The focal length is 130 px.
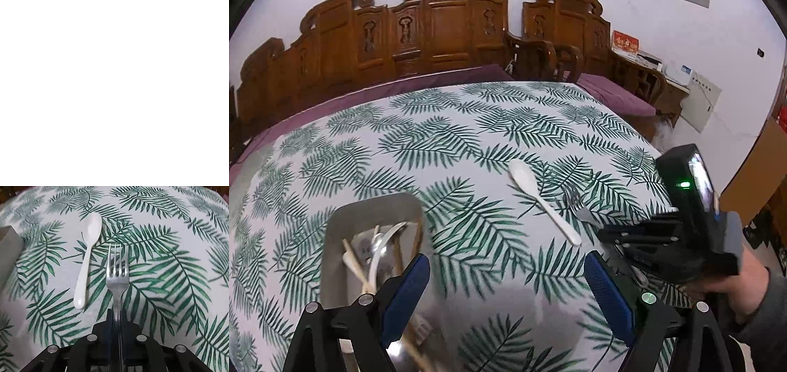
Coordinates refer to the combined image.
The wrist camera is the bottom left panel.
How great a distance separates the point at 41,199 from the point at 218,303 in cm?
55.5

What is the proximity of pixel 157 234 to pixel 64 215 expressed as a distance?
202mm

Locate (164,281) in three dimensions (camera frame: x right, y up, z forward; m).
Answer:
(0.060, -0.003, 0.145)

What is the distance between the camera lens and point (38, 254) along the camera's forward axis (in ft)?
0.621

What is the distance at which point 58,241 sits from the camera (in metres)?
0.198

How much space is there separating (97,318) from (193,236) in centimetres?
20.0

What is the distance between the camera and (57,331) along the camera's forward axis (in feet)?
0.415

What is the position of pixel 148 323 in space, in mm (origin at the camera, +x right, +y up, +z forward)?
(35, -47, 124)

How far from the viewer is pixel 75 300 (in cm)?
14.0

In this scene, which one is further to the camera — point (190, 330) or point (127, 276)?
point (127, 276)

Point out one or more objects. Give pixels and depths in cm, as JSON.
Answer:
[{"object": "metal fork", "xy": [117, 283], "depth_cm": 14.7}, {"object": "white plastic spoon", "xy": [87, 258], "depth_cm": 16.5}]

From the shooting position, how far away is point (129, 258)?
0.543 feet

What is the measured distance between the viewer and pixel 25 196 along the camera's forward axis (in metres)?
0.447

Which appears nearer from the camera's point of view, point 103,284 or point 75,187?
point 103,284

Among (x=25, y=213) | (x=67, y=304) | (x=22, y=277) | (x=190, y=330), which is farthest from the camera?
(x=25, y=213)

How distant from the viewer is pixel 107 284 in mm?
147

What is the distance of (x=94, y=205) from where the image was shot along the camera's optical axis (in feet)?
0.808

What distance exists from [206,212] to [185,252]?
0.188 meters
